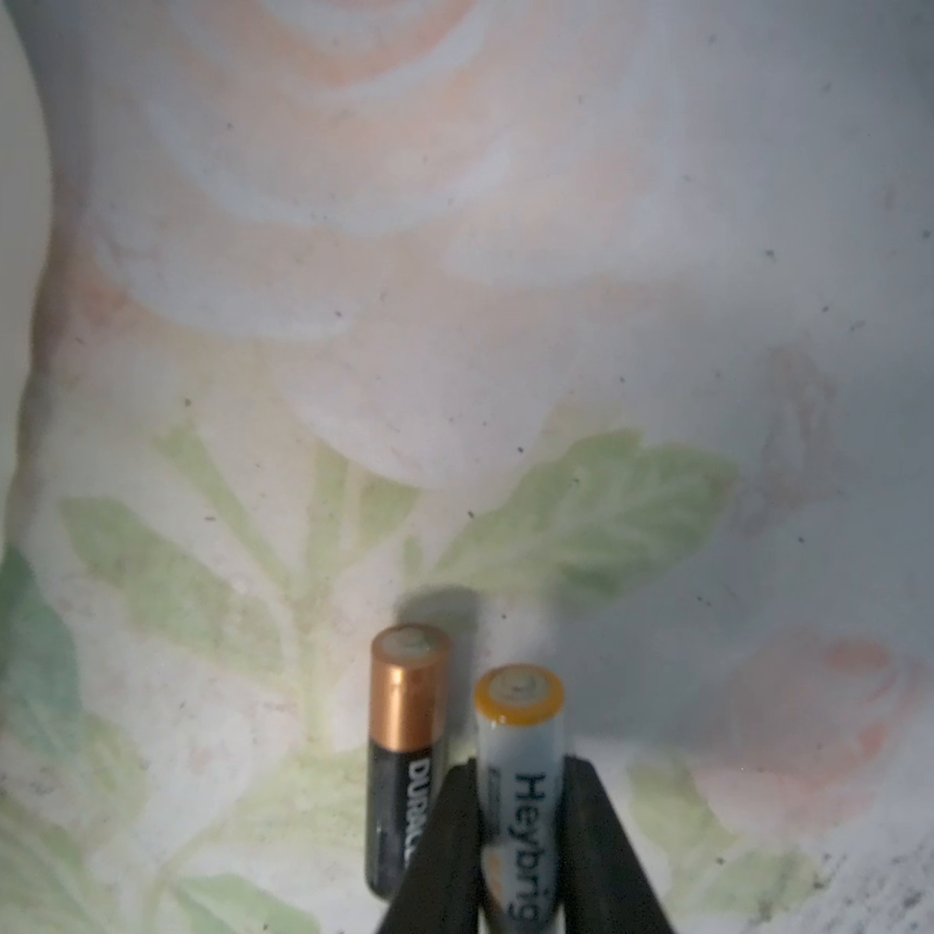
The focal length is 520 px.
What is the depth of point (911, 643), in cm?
10.3
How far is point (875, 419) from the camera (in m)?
0.093
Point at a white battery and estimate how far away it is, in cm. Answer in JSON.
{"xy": [518, 692], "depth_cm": 8.2}
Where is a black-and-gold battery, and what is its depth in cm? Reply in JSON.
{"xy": [409, 650], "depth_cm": 9.1}
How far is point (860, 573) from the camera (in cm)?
9.9
